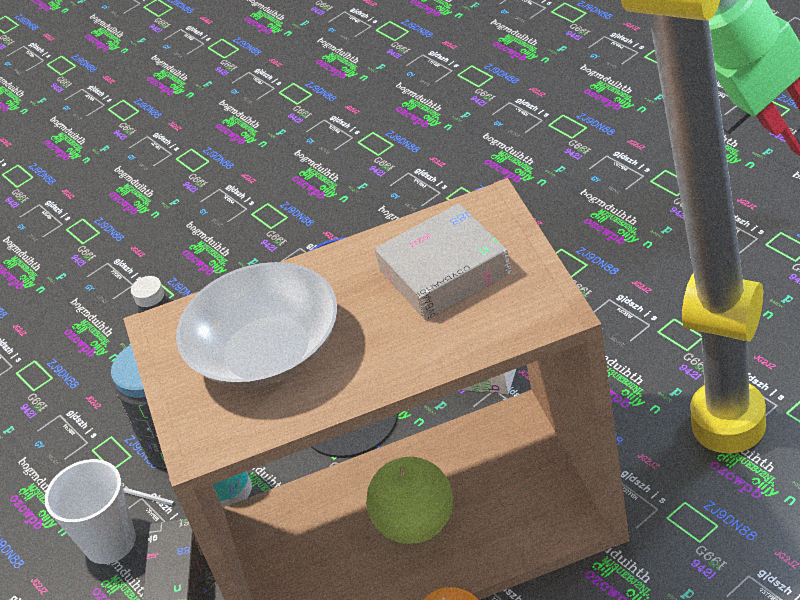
**Question:** Can you see whether the bowl at pixel x=257, y=324 or the cup at pixel x=87, y=498 is farther from the camera?
**Answer:** cup

**Question:** Which is further into the scene, the spot at pixel x=650, y=449 or the box at pixel x=443, y=261?
**Answer:** spot at pixel x=650, y=449

**Question:** Say the depth of the spot at pixel x=132, y=545. (Unit: m) Leave out the unit.
**Answer:** 1.47

**Question:** Check if the spot at pixel x=183, y=582 is closer to camera than the spot at pixel x=287, y=157. Yes or no?
**Answer:** Yes

**Question:** Find the distance between the spot at pixel x=132, y=545 and the cup at pixel x=87, y=498. (Unit: m) Leave out the unit.
**Answer:** 0.06

